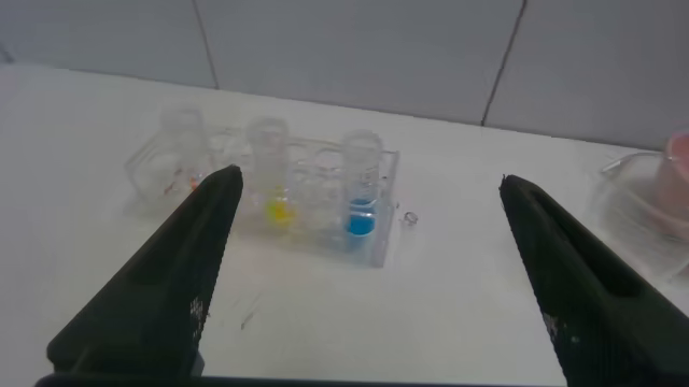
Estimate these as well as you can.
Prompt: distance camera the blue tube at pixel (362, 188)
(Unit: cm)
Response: About 27.2 centimetres

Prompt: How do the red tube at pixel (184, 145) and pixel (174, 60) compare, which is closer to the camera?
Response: The red tube at pixel (184, 145)

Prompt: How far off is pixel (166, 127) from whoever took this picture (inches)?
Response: About 18.4 inches

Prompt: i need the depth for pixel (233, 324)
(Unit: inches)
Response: About 11.1 inches

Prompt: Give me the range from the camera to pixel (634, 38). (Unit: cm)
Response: About 36.6 centimetres

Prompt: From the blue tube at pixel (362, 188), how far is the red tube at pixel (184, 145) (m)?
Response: About 0.278 metres

